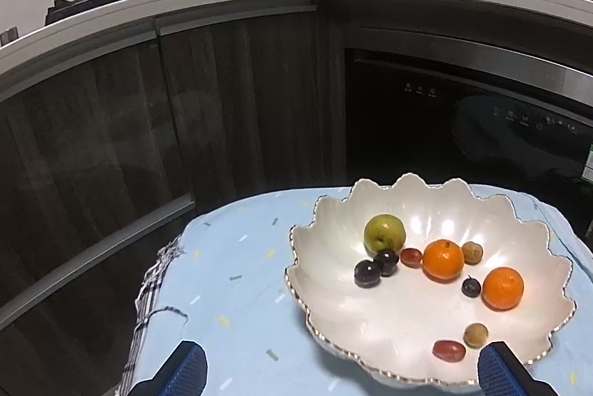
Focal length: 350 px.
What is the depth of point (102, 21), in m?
0.332
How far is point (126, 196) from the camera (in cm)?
52.7
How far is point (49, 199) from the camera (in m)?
0.408
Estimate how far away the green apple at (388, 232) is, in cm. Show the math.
True size ≈ 4.6 cm
Edges: (363, 235), (405, 231)
Size in pixels = √((405 - 363)² + (235 - 231)²) = 42 px
Depth = focal length × true size / size in pixels = 350 × 4.6 / 42 = 38.3 cm
